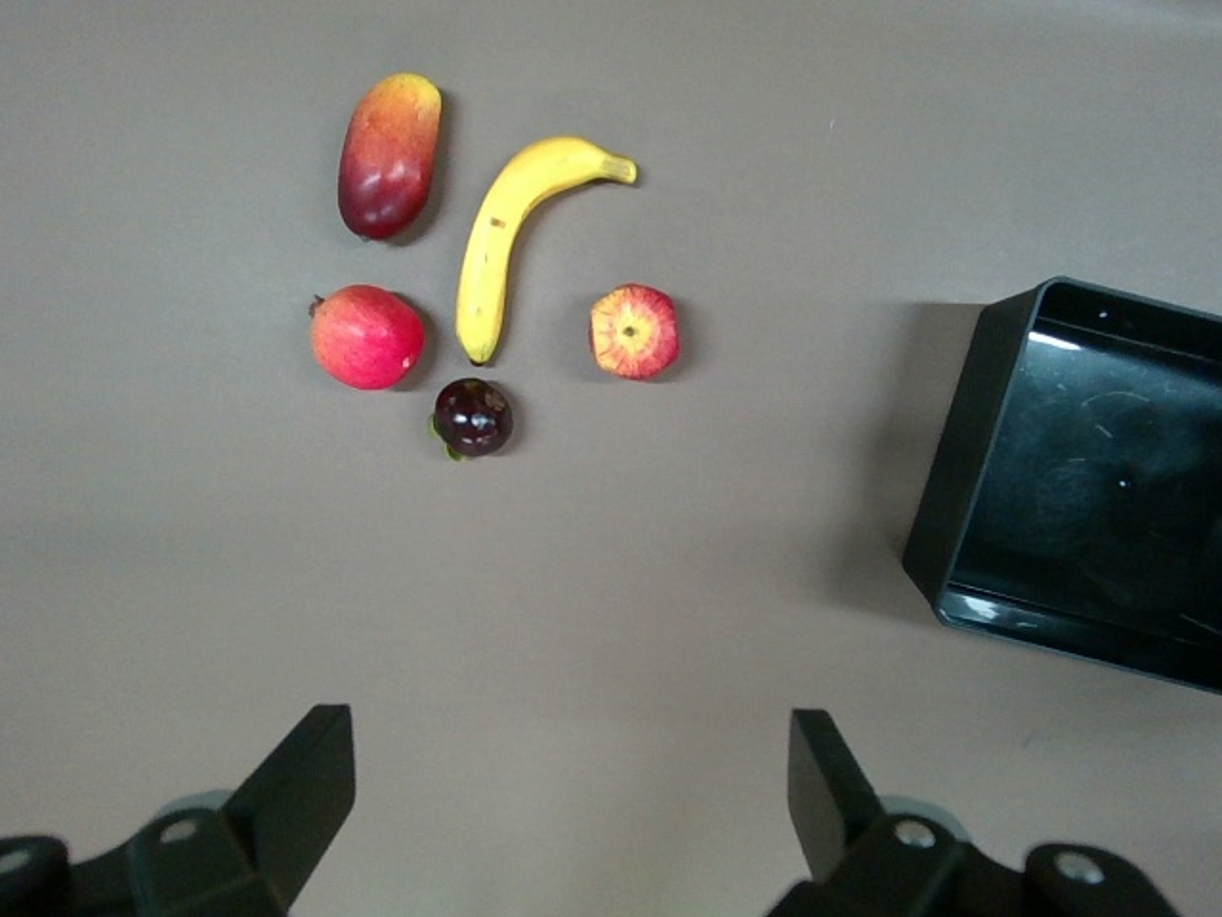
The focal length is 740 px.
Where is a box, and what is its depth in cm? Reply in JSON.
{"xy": [976, 459], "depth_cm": 50.6}
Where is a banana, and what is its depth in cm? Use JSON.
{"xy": [506, 239], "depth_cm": 54.6}
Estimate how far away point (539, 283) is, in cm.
58.3
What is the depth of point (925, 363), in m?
0.58
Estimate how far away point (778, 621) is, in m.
0.61
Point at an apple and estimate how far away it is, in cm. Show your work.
Position in the image: (632, 331)
Opposite edges: (635, 285), (635, 379)
Span in pixels = 379 − 285 = 94 px
Real span ≈ 6.6 cm
Distance from the camera = focal length × real span / span in pixels = 740 × 6.6 / 94 = 52.0 cm
